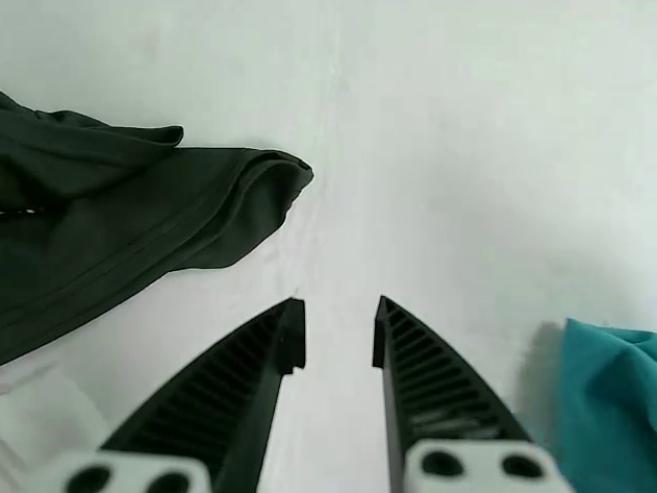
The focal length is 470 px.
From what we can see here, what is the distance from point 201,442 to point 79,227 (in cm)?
20.7

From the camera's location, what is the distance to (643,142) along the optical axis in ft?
0.902

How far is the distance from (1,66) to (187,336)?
203 millimetres

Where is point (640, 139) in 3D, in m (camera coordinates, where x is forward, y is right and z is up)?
(0.275, 0.182, 0.063)

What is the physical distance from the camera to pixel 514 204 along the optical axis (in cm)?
27.7

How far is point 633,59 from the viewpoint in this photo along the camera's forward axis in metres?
0.276

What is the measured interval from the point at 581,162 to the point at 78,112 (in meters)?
0.302

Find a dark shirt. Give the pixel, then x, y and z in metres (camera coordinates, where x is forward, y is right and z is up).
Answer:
(121, 215), at (0.260, -0.114, 0.017)

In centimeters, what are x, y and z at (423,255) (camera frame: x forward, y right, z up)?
(27.8, 5.6, -0.6)

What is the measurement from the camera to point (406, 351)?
0.107 m

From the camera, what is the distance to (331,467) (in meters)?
0.277

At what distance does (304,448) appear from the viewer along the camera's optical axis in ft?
0.912

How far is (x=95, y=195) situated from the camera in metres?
0.258

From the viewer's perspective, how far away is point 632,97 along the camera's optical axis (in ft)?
0.905

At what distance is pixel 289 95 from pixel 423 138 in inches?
3.30
